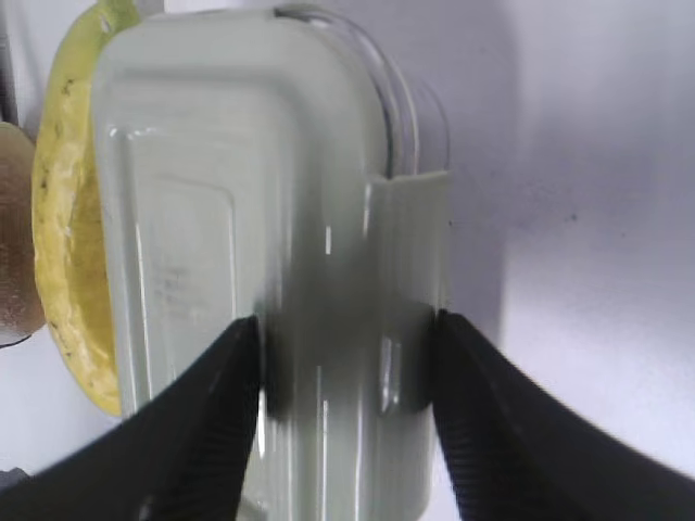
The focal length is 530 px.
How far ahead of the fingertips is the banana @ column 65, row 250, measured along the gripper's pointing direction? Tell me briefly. Approx. 4.4in.
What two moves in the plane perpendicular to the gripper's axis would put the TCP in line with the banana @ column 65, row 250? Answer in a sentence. Move the gripper 4.6in left and 1.0in down.
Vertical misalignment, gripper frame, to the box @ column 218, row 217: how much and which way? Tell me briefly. Roughly 1.2in up.
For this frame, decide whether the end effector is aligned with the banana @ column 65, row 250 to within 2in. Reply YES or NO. NO
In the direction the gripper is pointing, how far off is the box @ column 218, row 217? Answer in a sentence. I'd say 0.3in.
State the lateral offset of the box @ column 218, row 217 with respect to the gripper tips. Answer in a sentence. That's 1.1in left.
